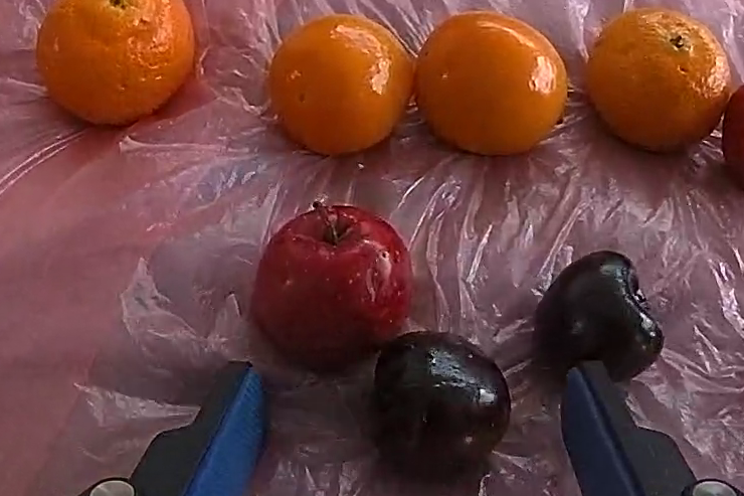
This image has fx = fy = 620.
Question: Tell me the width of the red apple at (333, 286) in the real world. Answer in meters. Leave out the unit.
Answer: 0.031

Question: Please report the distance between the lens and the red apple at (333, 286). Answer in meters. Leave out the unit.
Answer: 0.116

